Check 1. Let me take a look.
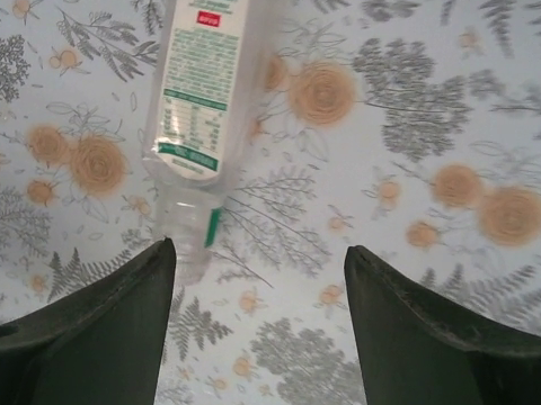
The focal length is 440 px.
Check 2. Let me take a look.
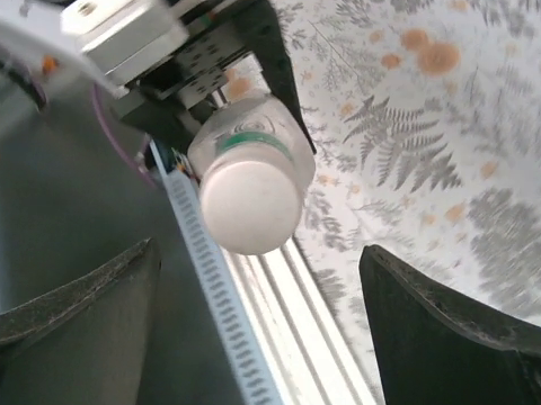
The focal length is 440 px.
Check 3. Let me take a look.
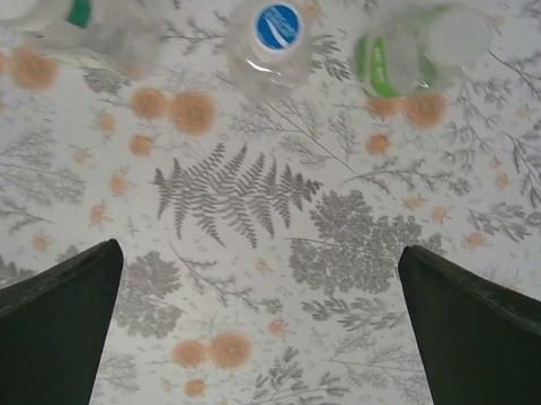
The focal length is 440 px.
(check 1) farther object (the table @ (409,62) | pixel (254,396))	Pixel (254,396).
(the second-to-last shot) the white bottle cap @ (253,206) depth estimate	17 centimeters.
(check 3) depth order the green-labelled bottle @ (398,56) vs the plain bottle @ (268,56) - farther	The green-labelled bottle.
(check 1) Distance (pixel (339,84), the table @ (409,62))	4 centimeters.
